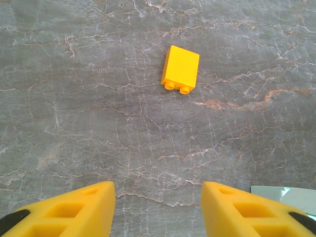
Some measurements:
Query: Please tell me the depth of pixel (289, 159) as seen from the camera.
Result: 0.219 meters
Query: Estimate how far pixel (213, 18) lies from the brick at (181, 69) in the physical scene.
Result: 0.100 meters
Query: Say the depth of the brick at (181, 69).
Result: 0.190 meters
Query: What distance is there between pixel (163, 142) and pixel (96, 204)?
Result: 0.119 meters
